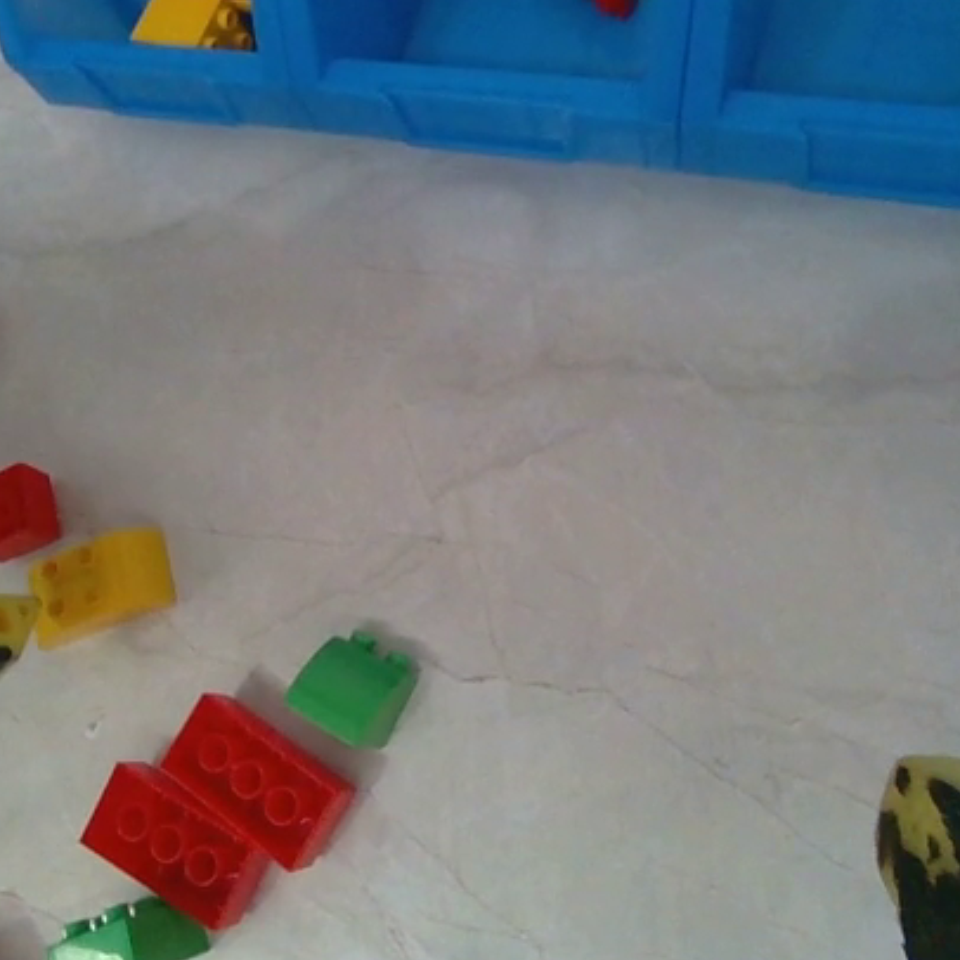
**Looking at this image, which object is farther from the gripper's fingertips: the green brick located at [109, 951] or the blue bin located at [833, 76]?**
the blue bin

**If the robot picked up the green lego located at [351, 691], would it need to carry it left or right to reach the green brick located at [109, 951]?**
left

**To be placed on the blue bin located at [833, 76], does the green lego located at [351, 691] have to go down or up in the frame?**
up

